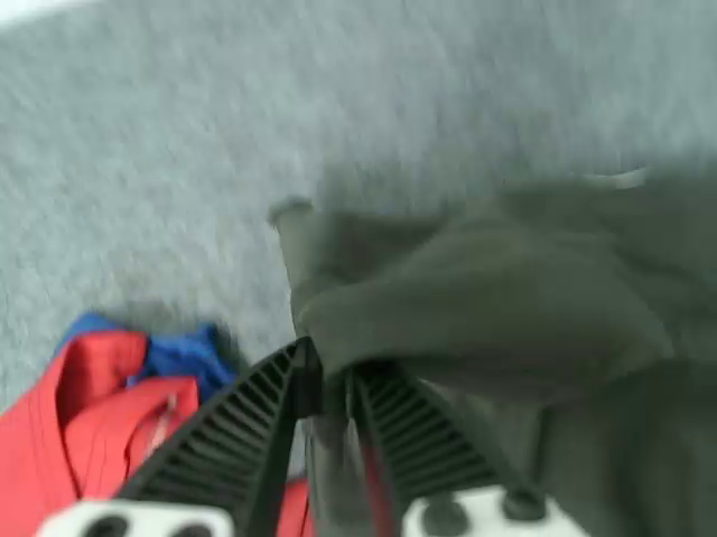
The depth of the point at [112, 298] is 25cm.
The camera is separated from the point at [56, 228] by 25cm.
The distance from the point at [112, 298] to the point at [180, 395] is 8cm.
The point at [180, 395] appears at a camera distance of 21cm.
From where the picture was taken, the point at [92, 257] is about 25cm away.
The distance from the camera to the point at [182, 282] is 25cm.
